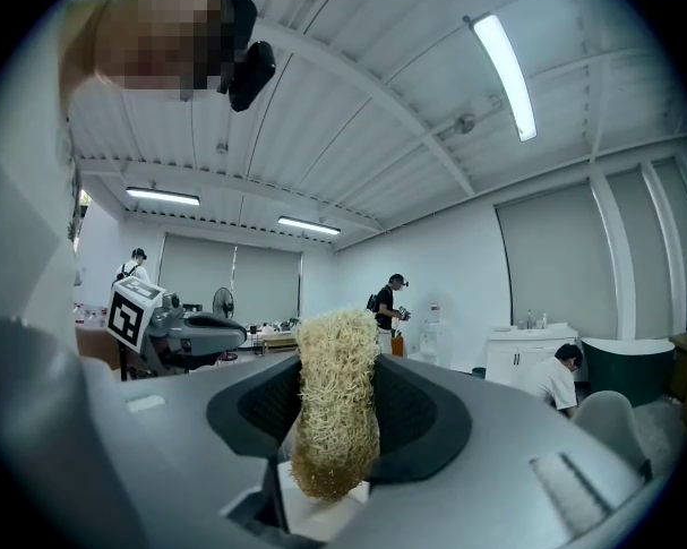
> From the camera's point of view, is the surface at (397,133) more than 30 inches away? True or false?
True
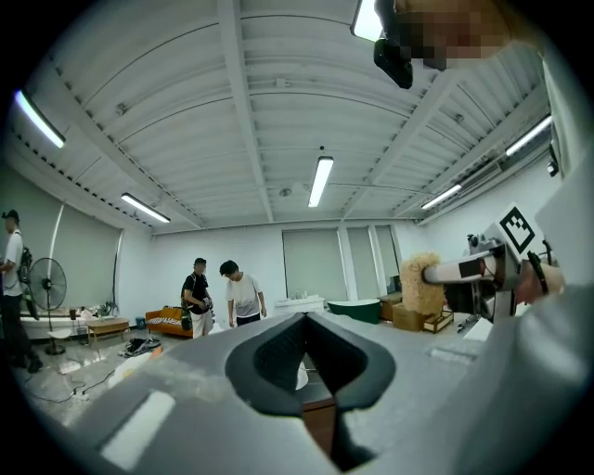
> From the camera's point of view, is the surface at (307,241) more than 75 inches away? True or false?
True
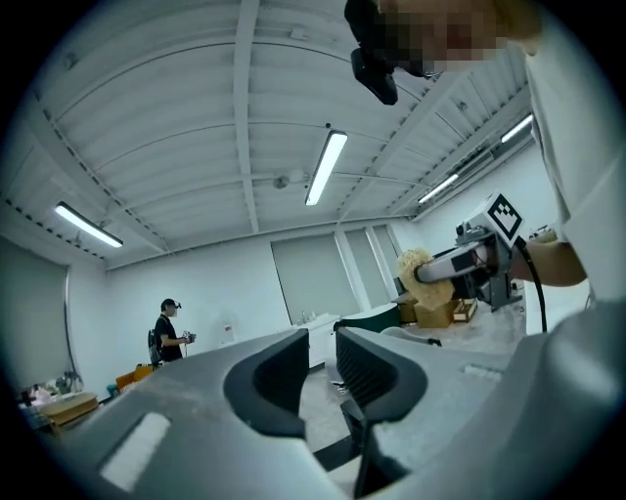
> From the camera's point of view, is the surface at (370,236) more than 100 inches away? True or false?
True
